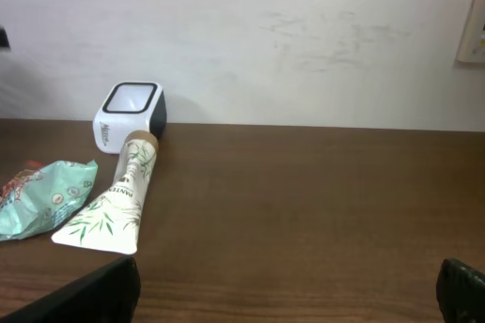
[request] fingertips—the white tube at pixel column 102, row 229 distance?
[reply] I estimate 11.3 inches.
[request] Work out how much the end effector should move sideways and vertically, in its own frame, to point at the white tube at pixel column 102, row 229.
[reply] Move 7.5 inches to the left and 4.8 inches down.
